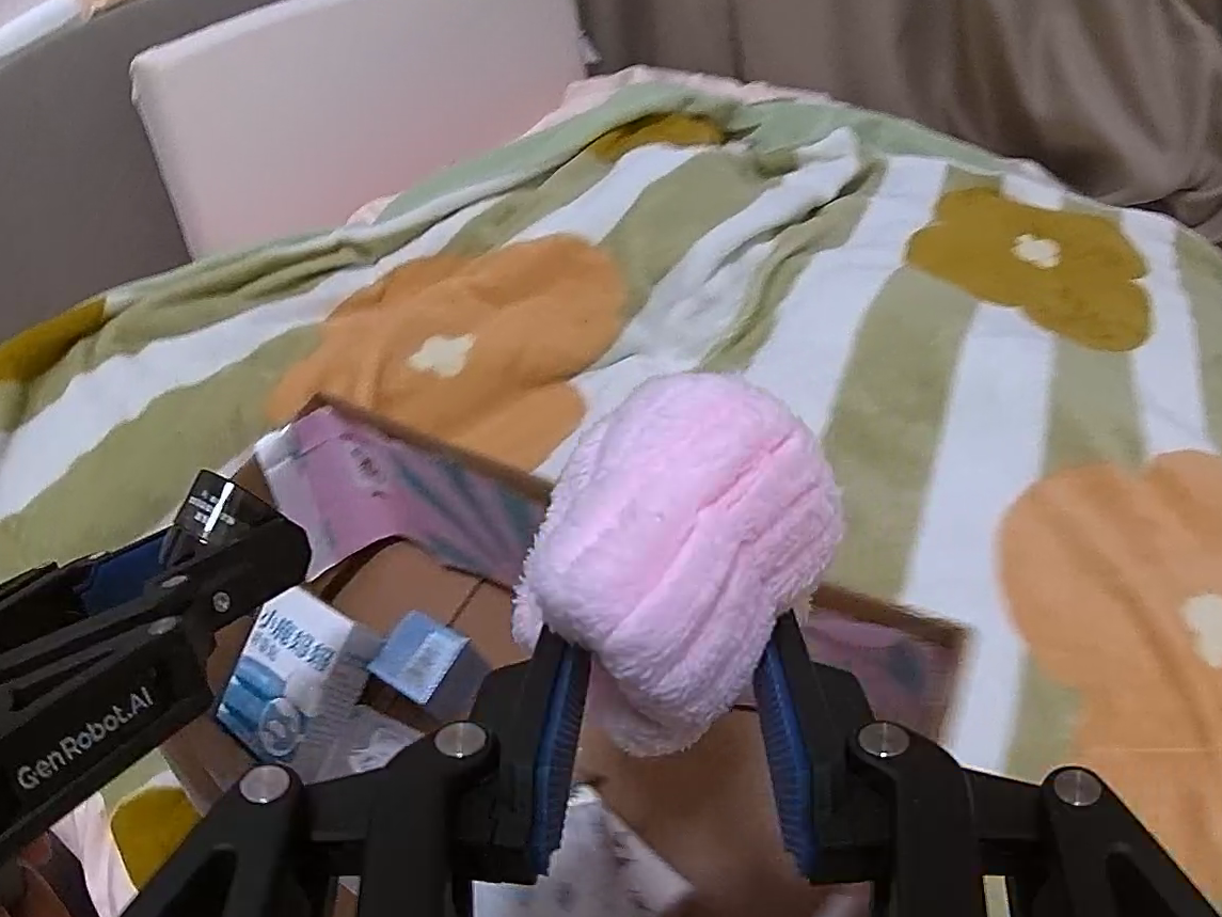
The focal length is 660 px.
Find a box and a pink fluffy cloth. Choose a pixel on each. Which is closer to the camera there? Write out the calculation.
Box: at (417, 523), depth ≈ 32.2 cm
Pink fluffy cloth: at (696, 509), depth ≈ 10.7 cm
Comparison: 10.7 < 32.2
Closer to the camera: pink fluffy cloth
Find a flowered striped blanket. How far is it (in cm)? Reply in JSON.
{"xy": [1218, 538], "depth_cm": 28.5}
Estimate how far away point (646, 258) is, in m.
0.487
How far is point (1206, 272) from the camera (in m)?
0.498
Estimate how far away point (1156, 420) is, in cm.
36.2
